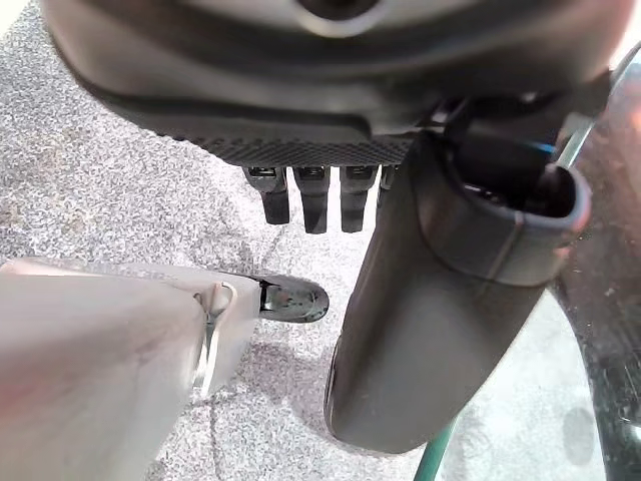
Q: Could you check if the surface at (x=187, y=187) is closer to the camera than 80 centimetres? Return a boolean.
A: True
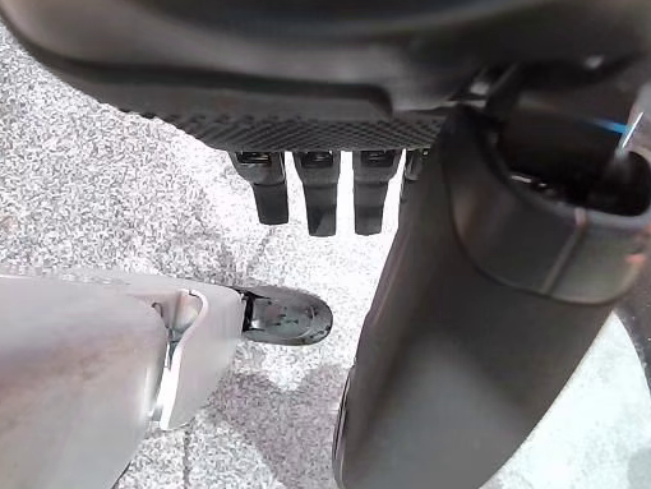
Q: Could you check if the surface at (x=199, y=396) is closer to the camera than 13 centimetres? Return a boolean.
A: False
